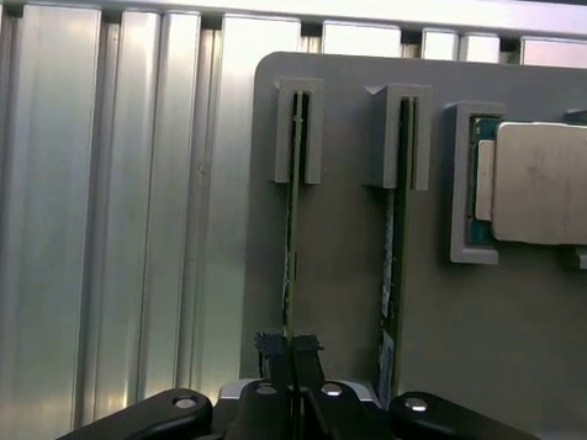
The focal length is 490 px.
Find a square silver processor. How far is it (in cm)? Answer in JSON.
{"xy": [545, 163], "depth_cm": 17.1}
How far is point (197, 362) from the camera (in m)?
0.191
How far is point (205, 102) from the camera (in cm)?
19.4
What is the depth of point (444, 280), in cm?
18.3
